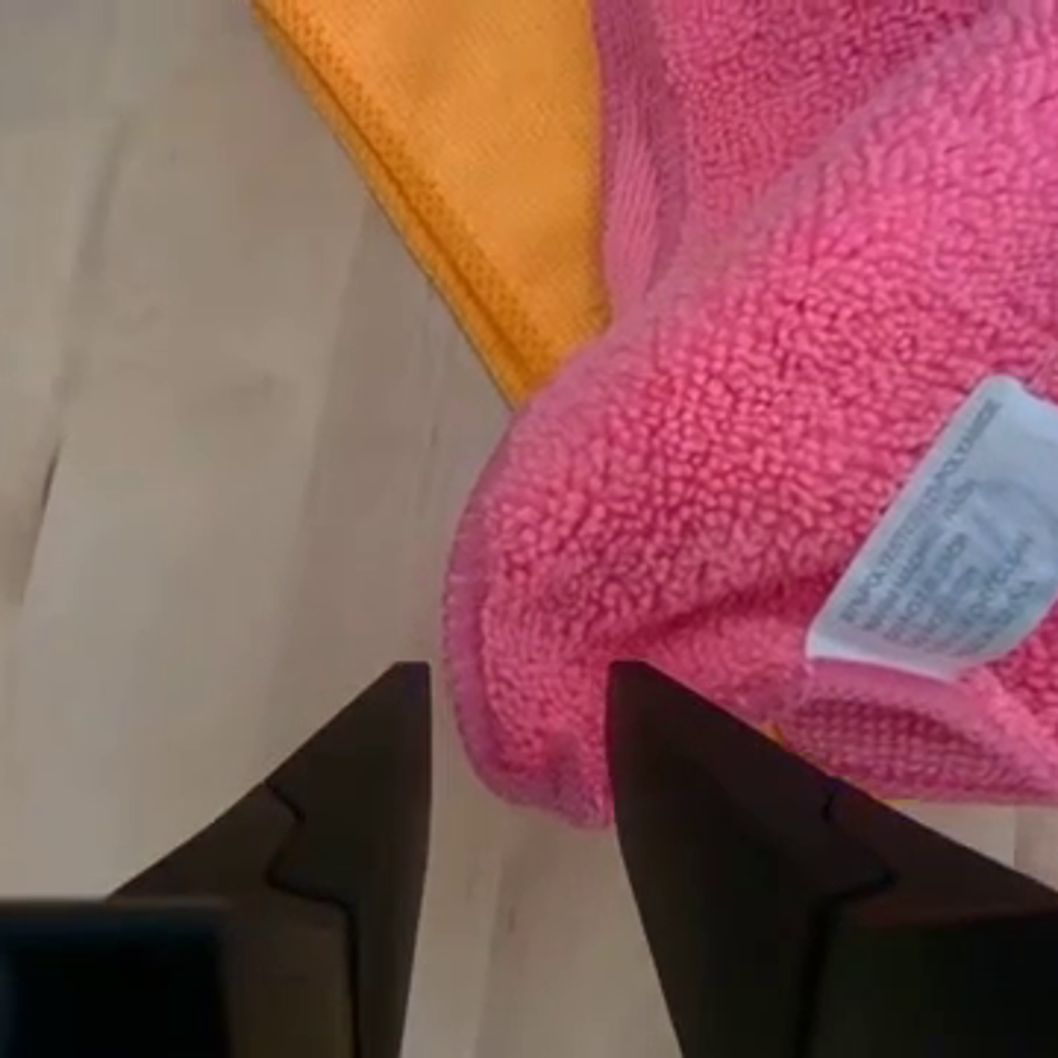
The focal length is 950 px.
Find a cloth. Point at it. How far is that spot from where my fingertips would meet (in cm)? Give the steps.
Where the fingertips would meet: pixel (536, 696), depth ≈ 10.9 cm
Cloth: pixel (454, 86), depth ≈ 18.8 cm
Ahead = object depth − fingertip depth = 18.8 − 10.9 = 7.9 cm
Right of the fingertips ≈ -0.8 cm
Down from the fingertips ≈ -10.7 cm
Straight-line distance = √(ahead² + right² + down²) = √(7.9² + (-0.8)² + (-10.7)²) = 13.3 cm
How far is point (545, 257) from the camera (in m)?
0.181
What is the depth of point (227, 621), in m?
0.170
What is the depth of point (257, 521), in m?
0.174
